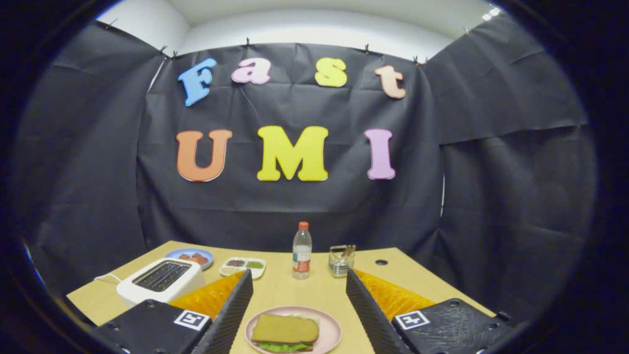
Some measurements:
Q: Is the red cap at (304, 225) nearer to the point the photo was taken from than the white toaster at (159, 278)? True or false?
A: False
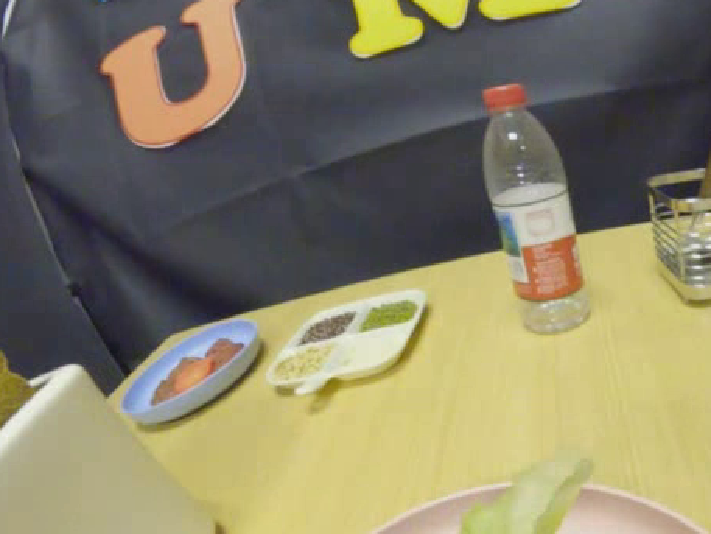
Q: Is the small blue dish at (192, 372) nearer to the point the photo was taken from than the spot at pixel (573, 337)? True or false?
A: False
